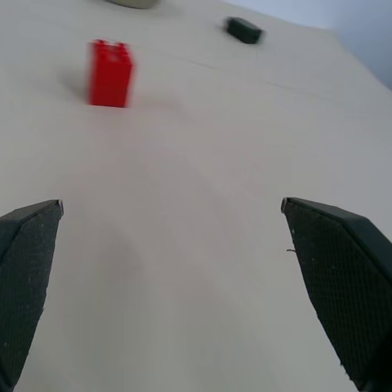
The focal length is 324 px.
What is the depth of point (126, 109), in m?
0.26
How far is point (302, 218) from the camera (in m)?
0.09
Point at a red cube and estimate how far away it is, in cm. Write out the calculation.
Pixel: (110, 73)
Endpoints: (110, 106), (113, 42)
Apparent span = √((113 - 110)² + (106 - 42)²) = 64 px
True span ≈ 4.7 cm
Depth = focal length × true span / apparent span = 324 × 4.7 / 64 = 23.8 cm
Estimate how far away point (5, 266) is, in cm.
6.5
